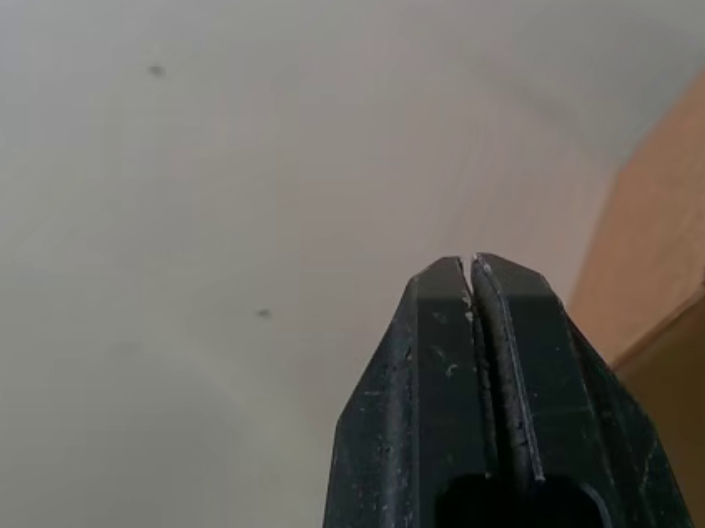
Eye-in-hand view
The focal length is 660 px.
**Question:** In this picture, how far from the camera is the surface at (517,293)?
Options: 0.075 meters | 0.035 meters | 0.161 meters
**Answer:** 0.075 meters

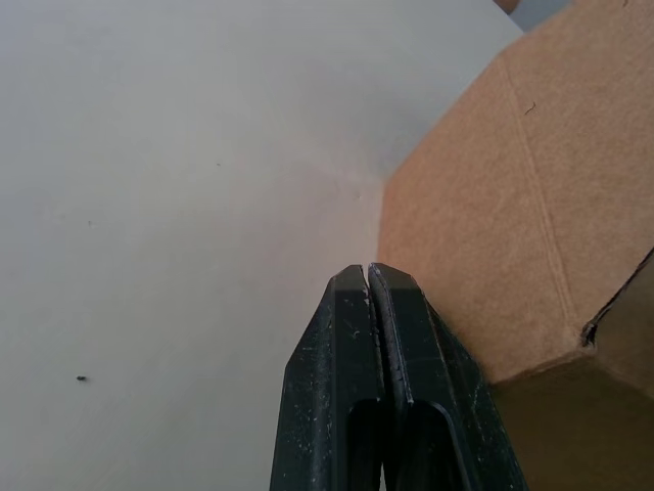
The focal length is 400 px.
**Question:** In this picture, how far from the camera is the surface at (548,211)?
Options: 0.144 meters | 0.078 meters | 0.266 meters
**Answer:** 0.078 meters

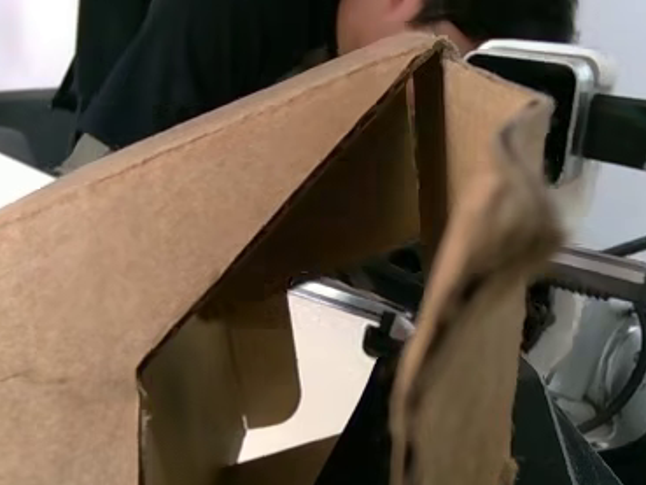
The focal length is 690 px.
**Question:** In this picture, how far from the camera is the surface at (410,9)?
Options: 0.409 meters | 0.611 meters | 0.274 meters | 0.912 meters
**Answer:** 0.912 meters

